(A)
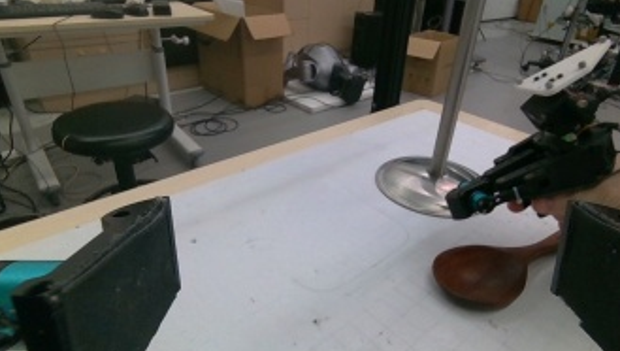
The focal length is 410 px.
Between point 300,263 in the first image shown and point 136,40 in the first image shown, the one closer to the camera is point 300,263 in the first image shown.
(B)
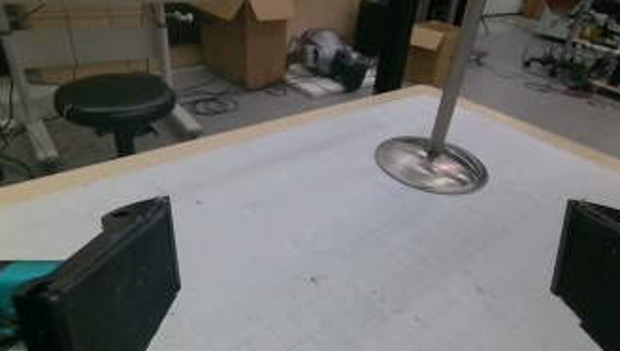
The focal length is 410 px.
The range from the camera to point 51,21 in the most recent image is 76 inches.
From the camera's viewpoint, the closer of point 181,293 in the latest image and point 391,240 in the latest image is point 181,293 in the latest image.
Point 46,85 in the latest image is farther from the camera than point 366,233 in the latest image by 75 inches.
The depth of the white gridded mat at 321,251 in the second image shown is 15 inches.
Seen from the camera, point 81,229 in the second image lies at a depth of 15 inches.
